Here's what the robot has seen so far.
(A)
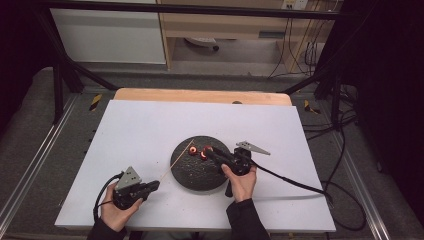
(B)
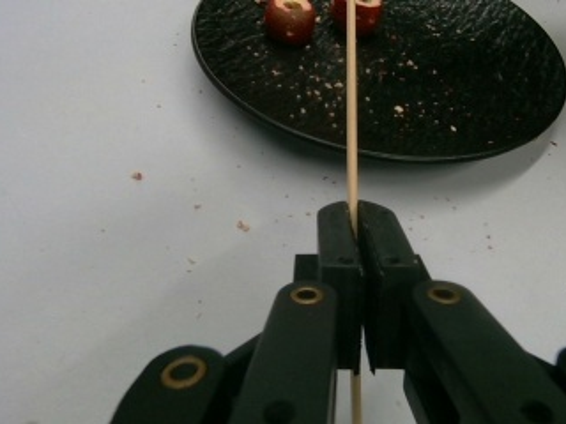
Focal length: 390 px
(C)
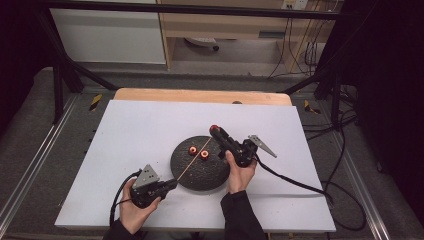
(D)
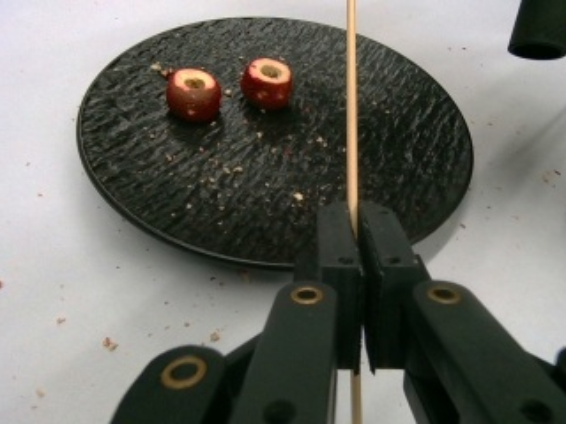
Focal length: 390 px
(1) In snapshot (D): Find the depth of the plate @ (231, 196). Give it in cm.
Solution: 18.1
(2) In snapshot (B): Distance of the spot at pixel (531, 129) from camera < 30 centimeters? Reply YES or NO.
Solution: YES.
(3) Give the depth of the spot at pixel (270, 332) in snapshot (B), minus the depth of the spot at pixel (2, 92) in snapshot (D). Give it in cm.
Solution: -17.4
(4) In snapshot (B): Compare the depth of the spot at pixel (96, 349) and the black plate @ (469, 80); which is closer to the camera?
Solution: spot at pixel (96, 349)
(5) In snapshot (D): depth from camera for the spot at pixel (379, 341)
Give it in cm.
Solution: 7.7
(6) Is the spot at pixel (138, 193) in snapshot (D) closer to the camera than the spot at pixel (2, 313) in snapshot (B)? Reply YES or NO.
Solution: NO.
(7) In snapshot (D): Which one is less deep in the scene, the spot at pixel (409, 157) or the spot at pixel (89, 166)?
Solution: spot at pixel (89, 166)
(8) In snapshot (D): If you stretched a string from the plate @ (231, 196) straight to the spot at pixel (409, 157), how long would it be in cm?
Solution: 10.0
